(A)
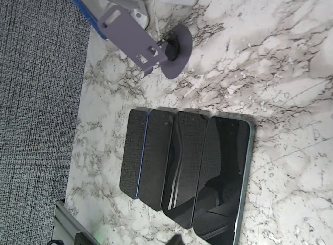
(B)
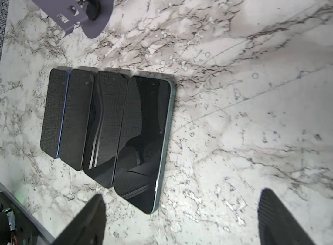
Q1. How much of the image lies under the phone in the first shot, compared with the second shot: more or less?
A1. less

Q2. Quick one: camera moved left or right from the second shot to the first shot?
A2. left

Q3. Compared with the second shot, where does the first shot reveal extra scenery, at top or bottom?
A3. top

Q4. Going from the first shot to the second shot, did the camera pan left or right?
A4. right

